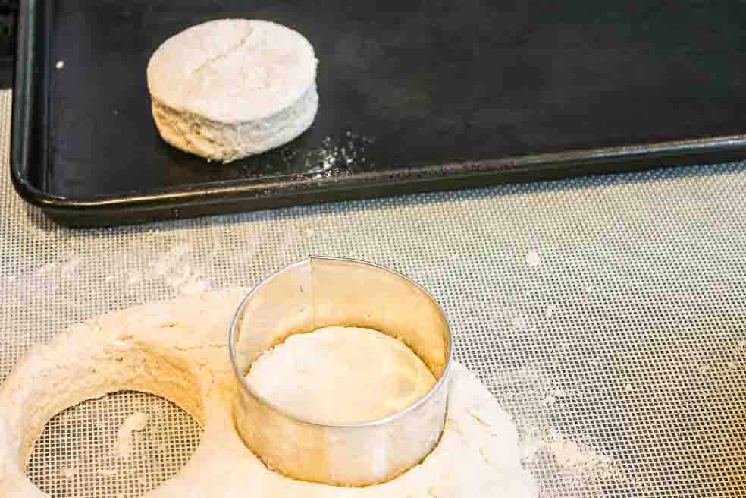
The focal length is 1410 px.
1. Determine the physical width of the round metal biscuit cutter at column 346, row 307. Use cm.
7.2 centimeters
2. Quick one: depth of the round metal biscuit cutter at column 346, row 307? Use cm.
47.0 centimeters
